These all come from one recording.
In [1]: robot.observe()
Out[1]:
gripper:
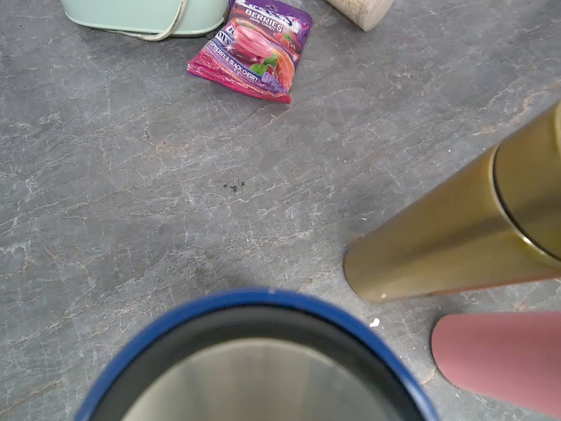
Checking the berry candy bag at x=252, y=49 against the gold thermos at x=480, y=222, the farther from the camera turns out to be the berry candy bag.
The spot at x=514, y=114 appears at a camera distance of 41.6 centimeters.
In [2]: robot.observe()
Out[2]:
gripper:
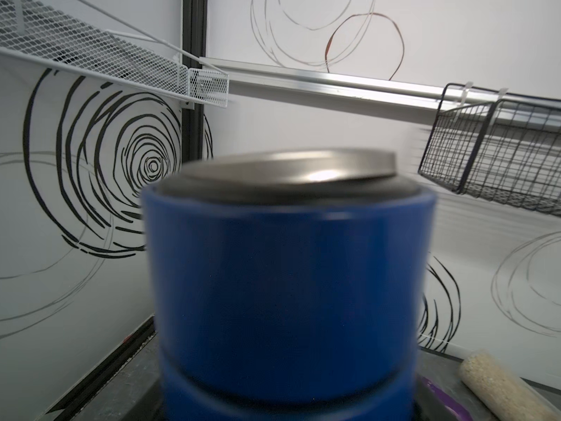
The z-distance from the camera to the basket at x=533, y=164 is 34.8 centimeters.
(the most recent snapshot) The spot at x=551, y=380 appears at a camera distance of 43.0 centimeters.
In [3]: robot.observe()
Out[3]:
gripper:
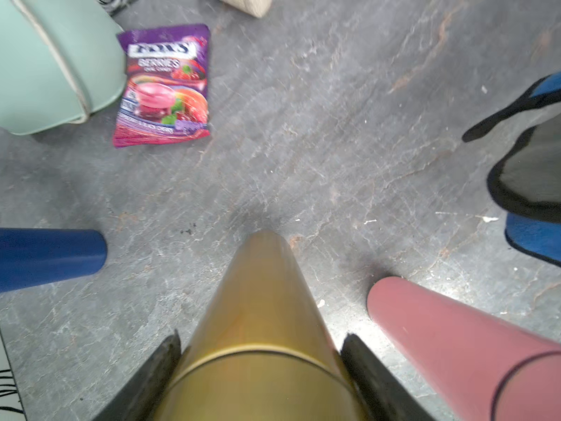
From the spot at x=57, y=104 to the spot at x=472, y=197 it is 54.7 centimeters.
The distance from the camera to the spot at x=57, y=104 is 29.2 centimeters.
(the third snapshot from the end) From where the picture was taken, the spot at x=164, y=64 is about 37.0 centimeters away.
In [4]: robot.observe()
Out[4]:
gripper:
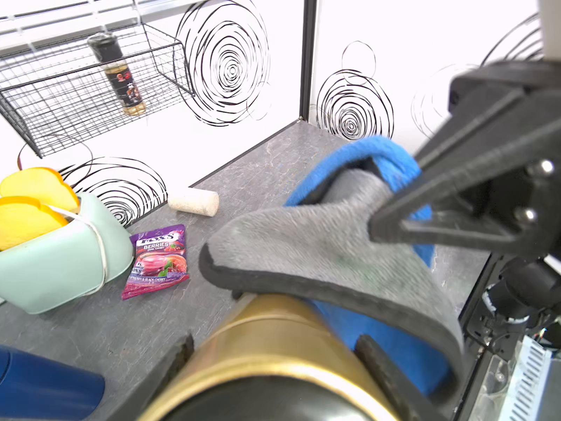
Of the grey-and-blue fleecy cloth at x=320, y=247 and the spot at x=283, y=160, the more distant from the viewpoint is the spot at x=283, y=160.
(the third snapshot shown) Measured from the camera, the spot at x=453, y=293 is 30.2 centimeters away.
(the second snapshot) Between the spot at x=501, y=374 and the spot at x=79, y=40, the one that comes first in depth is the spot at x=79, y=40.
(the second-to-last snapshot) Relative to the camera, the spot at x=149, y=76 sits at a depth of 30.2 centimeters.
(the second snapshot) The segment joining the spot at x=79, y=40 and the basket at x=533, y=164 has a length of 59.6 centimeters.
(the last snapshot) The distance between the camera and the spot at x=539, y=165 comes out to 9.2 centimeters.
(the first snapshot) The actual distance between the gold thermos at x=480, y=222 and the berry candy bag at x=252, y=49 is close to 30.8 centimeters.
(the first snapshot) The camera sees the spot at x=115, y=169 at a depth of 31.3 centimeters.
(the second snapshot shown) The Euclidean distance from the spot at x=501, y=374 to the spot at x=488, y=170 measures 29.4 centimeters.
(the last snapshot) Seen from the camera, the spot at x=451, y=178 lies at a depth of 9.8 centimeters.
